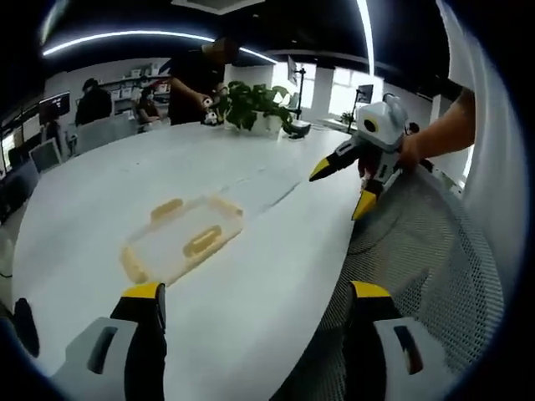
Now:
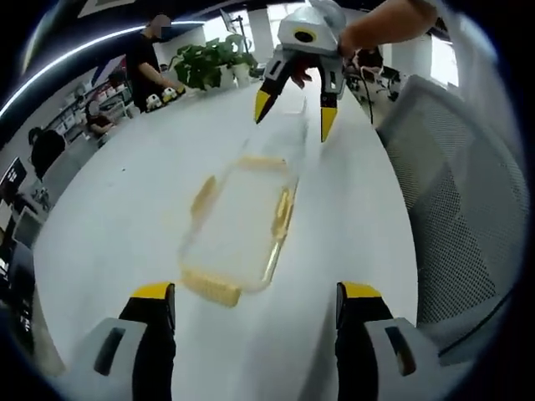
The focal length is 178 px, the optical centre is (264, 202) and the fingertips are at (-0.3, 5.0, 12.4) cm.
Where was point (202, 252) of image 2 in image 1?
[142, 245]
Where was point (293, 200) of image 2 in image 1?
[225, 242]
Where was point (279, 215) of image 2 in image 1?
[194, 243]
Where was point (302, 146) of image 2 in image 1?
[267, 207]
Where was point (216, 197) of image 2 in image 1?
[176, 215]
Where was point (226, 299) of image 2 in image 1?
[135, 278]
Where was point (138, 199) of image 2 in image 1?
[132, 190]
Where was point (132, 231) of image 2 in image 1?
[113, 210]
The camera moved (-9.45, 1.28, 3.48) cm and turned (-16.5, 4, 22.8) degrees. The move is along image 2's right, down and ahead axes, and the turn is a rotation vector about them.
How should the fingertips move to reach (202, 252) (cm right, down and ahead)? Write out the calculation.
Same point in image 1: (142, 245)
Lens distortion: too large to triangulate
Depth by eye ≈ 18.0 cm
Right of the camera ≈ -6.7 cm
Down from the camera ≈ 5.5 cm
From the fingertips = (right, down, depth) - fingertips = (-6.7, 5.5, 18.0) - (-0.3, 5.0, 12.4) = (-6.4, 0.5, 5.6) cm
Would the fingertips close on that exact spot? no
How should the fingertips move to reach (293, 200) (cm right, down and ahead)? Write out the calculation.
Same point in image 1: (225, 242)
Lens distortion: small
Without the rotation = (225, 242) rotated by (16.5, -4, -22.8) degrees = (222, 206)
Parallax in x = 222 - 293 = -71 px
Pixels from centre = 222 - 264 = -42 px
Depth = (focal length × move right - pixels from centre × move ahead) / parallax = (178 × (-9.45) - (-42) × 3.48) / (-71) = (-1682.1 - (-146.16)) / (-71) = -1535.94 / (-71) = 21.6 cm
Right of the camera = (x - centre x) × depth / focal length = (293 - 264) × 21.6 / 178 = 3.5 cm
Down from the camera = (y - centre y) × depth / focal length = (200 - 202) × 21.6 / 178 = -0.2 cm
From the fingertips = (right, down, depth) - fingertips = (3.5, -0.2, 21.6) - (-0.3, 5.0, 12.4) = (3.8, -5.2, 9.2) cm
Would the fingertips close on that exact spot? no
